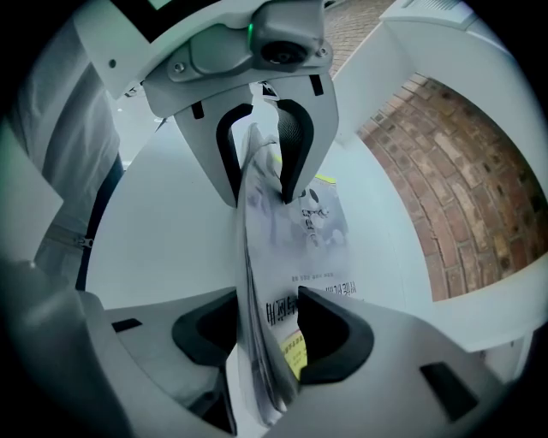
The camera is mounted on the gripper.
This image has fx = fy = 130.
1. Can you tell me which is farther away, the surface at (247, 170) or the surface at (338, 187)?
The surface at (338, 187) is the more distant one.
2. Depth estimate for the surface at (183, 269), please.
3.3 inches or so.
3. How far does the surface at (251, 321) lie from the point of view of this shot?
It's 2.9 inches away.
4. What depth does the camera see the surface at (217, 223) at?
4.5 inches from the camera.
5. What is the Euclidean distance between the surface at (247, 170) and the surface at (338, 187)?
I'd say 8.1 inches.
6. what is distance between the surface at (217, 223) and the surface at (186, 200)
Just about 1.6 inches.
7. Tell me how far it is between the surface at (221, 263) and the surface at (183, 269).
That's roughly 1.2 inches.
